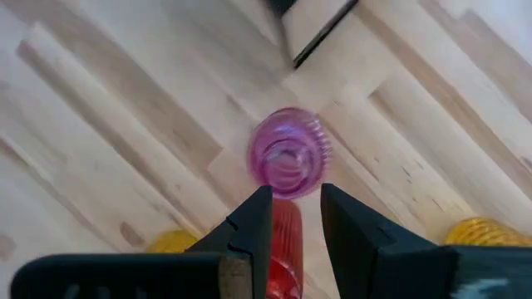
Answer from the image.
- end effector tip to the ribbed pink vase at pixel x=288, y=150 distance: 5 cm.
